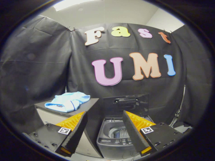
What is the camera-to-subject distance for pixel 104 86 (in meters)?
0.72

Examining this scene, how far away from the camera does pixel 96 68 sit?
2.372ft

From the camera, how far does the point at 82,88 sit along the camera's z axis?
73.3cm

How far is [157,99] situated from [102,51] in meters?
0.84

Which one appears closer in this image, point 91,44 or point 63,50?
point 63,50

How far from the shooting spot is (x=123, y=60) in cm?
66.9

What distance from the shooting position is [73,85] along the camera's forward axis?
711mm

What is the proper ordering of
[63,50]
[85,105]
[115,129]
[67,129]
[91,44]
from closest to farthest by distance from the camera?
1. [67,129]
2. [85,105]
3. [115,129]
4. [63,50]
5. [91,44]

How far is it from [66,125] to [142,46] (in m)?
0.87

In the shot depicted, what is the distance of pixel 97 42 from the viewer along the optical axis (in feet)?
2.35

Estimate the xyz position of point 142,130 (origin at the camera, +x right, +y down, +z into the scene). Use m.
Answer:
(0.042, 0.066, 0.058)

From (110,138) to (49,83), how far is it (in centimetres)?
66.0

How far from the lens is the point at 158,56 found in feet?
2.05

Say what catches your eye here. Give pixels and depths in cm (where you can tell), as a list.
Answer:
- dark-topped counter (87,105): 35.7 cm
- small washing machine (114,139)
- crumpled light blue garment (67,101)

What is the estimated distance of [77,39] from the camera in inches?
28.79

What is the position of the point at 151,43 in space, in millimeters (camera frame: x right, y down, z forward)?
(509, -497, 632)

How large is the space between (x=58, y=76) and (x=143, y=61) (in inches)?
32.40

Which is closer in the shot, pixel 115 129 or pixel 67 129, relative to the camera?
pixel 67 129
